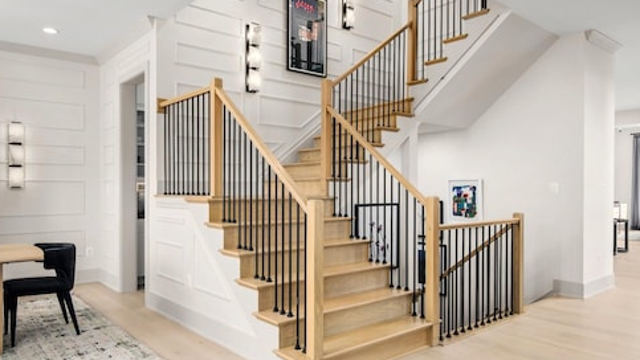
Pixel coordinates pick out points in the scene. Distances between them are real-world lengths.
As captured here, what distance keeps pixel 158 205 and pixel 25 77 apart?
8.91 ft

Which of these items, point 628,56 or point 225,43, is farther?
point 628,56

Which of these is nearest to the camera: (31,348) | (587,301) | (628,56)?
(31,348)

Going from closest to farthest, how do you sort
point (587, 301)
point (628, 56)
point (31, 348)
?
point (31, 348) → point (587, 301) → point (628, 56)

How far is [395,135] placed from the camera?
5600mm

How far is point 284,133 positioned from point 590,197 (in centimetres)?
370

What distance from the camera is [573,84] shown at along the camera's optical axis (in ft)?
17.5

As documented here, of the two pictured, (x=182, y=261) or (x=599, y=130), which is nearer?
(x=182, y=261)

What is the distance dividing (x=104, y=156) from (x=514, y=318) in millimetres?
5304

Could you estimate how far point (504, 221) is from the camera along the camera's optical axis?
15.1 ft

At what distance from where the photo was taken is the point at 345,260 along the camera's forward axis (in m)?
4.21

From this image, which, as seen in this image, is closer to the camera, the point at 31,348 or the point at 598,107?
the point at 31,348

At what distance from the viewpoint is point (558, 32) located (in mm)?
5284

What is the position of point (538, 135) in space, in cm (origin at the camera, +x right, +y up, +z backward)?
(269, 55, -568)

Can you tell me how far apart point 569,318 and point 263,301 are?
10.1 ft

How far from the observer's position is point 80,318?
4.44 m

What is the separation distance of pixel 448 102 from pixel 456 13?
1.66m

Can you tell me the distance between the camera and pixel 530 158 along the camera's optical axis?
577cm

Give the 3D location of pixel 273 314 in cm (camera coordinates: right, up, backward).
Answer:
(-33, -94, -324)

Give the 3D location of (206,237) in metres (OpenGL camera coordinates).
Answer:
(-0.96, -0.49, -3.89)

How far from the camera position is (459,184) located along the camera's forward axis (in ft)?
22.2

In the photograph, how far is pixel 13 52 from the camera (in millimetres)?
5608

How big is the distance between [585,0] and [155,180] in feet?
15.0
